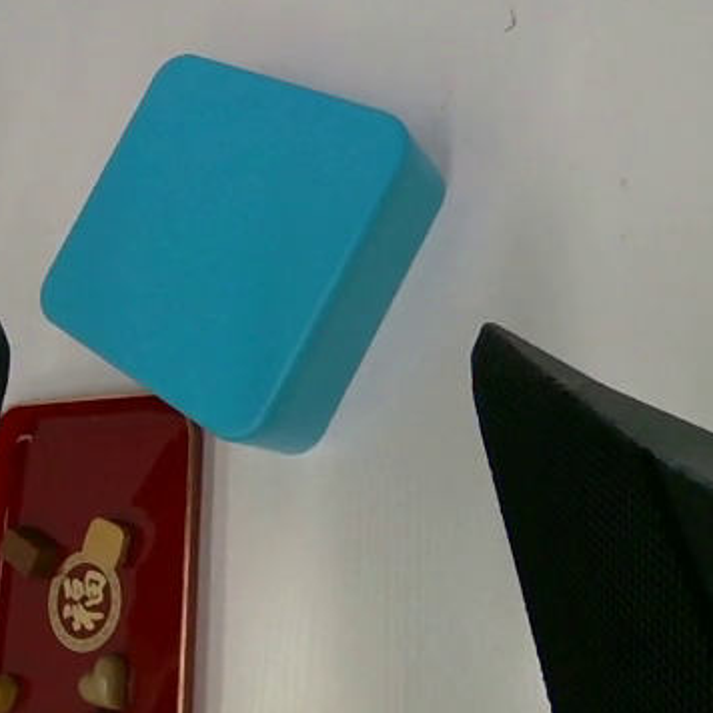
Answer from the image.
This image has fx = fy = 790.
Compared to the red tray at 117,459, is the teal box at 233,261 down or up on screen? up
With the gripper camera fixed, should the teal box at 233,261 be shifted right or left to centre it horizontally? right
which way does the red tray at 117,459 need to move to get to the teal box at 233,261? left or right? right
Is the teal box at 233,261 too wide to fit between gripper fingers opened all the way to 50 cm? Nope
